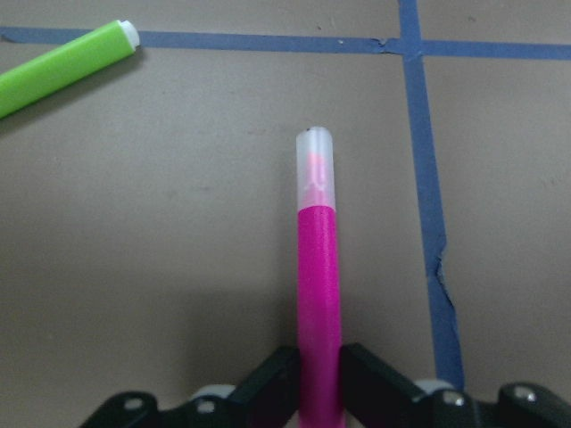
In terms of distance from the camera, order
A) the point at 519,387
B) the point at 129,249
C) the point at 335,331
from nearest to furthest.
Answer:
the point at 519,387 → the point at 335,331 → the point at 129,249

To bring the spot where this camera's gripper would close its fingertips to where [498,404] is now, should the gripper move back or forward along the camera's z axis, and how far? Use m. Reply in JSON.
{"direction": "back", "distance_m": 0.055}

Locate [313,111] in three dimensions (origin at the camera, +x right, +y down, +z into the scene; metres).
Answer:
(0.011, -0.046, 0.191)

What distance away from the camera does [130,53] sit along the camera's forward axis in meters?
0.197

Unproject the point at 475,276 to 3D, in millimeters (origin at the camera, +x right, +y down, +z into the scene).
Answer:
(73, 26, 163)

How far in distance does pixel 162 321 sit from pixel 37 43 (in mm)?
156

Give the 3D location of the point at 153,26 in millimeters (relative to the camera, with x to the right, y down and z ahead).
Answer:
(-70, -94, 210)

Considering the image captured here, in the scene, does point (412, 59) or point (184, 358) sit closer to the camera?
point (184, 358)

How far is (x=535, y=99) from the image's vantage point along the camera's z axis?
0.642ft

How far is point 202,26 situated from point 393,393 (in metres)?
0.188

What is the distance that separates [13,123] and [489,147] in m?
0.216

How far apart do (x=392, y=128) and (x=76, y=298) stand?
0.493 feet

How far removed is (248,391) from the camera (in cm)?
11.5

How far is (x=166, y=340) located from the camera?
153mm

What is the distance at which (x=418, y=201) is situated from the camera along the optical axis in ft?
0.575

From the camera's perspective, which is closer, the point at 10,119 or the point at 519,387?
the point at 519,387

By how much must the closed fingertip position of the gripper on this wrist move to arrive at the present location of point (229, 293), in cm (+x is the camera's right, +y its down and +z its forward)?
(-3.4, -2.8, 0.0)

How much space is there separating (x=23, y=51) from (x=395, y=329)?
0.217 meters

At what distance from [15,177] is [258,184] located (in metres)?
0.104

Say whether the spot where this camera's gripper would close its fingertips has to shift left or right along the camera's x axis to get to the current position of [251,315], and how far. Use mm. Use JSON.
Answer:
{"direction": "left", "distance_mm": 26}

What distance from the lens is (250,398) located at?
4.39 inches

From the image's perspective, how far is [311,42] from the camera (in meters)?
0.207

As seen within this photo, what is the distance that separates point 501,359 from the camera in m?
0.152

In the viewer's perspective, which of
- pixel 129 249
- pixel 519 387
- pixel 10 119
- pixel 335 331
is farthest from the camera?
pixel 10 119

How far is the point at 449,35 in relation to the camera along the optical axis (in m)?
0.210

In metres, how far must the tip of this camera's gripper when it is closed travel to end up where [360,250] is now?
0.048

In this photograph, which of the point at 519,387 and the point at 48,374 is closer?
the point at 519,387
